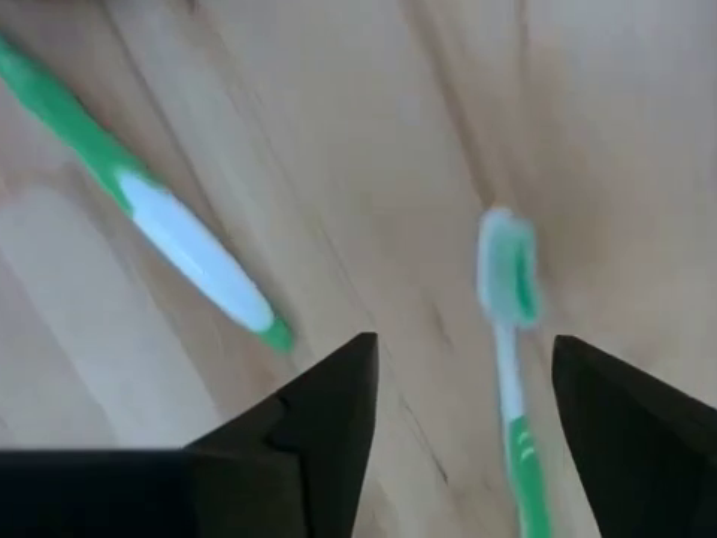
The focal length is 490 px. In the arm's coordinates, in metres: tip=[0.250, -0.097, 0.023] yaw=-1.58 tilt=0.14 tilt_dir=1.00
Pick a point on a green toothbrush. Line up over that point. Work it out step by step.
Green toothbrush: pixel (510, 372)
Spot straight below the gripper: (470, 294)
Gap right in the image ≈ 0.013 m
Gap up in the image ≈ -0.026 m
Image right, in the arm's axes = (cos(yaw), sin(yaw)) = (cos(-1.58), sin(-1.58)) = (-0.009, -1.000)
Image up, in the arm's axes = (-sin(yaw), cos(yaw)) = (1.000, -0.009)
Move = gap right × image right + gap up × image up = 0.013 × (-0.009, -1.000) + (-0.026) × (1.000, -0.009) = (-0.026, -0.013) m
Target = tip + move = (0.250, -0.097) + (-0.026, -0.013) = (0.224, -0.110) m
Length of the move = √((-0.026)² + (-0.013)²) = 0.029 m
Lined up to begin with (within 0.02 m)? 0.029 ≥ 0.02, so no
